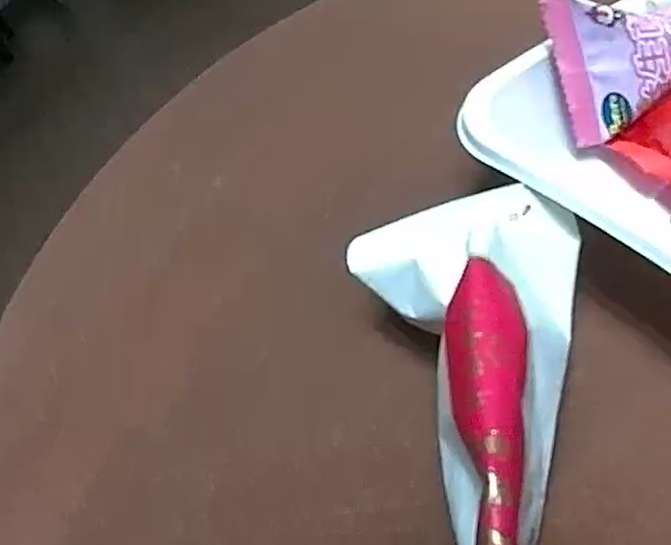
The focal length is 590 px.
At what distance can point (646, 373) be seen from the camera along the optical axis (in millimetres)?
138

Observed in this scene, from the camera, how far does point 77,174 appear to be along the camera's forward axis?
1.46 meters

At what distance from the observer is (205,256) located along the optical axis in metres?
0.23

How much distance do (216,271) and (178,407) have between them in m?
0.06

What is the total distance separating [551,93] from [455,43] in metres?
0.09

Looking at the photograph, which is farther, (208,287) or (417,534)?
(208,287)

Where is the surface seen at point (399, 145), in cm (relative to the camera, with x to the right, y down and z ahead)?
(2.2, -4.9, 22.2)

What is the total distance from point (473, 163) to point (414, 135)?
31mm

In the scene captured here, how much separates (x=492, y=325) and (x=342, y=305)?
6.7cm

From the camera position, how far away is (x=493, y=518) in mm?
99

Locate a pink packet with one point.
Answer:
(644, 44)

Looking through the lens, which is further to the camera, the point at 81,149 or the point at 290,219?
the point at 81,149

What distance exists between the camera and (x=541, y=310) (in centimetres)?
14.1

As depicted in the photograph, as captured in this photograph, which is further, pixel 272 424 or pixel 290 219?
pixel 290 219

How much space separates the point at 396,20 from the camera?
0.948 ft

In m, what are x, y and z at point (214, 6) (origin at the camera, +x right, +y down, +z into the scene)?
(-0.425, -0.863, 1.734)

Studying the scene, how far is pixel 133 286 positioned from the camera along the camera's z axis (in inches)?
9.50

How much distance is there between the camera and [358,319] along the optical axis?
18.0cm
